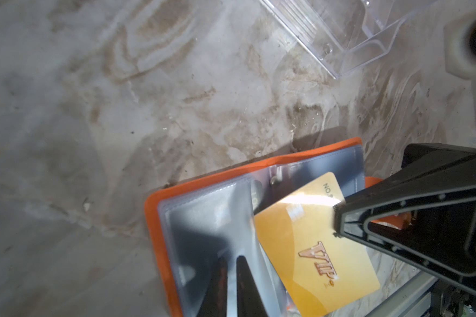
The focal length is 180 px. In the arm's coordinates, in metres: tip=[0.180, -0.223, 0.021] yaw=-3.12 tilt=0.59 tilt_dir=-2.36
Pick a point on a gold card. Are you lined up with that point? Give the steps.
Gold card: at (312, 247)
Spot straight below the gripper: (218, 255)
Error right in the image ≈ 0.050 m
Error up in the image ≈ 0.004 m
Image right, in the arm's axes = (cos(yaw), sin(yaw)) = (cos(-3.12), sin(-3.12)) = (-1.000, -0.022)
Image up, in the arm's axes = (-sin(yaw), cos(yaw)) = (0.022, -1.000)
Move = error right · image right + error up · image up = 0.050 · (-1.000, -0.022) + 0.004 · (0.022, -1.000) = (-0.050, -0.005) m
New position = tip + move = (0.180, -0.223) + (-0.050, -0.005) = (0.130, -0.228) m
Length of the move = √((-0.050)² + (-0.005)²) = 0.050 m
Lined up (within 0.02 m)? 0.050 ≥ 0.02, so no
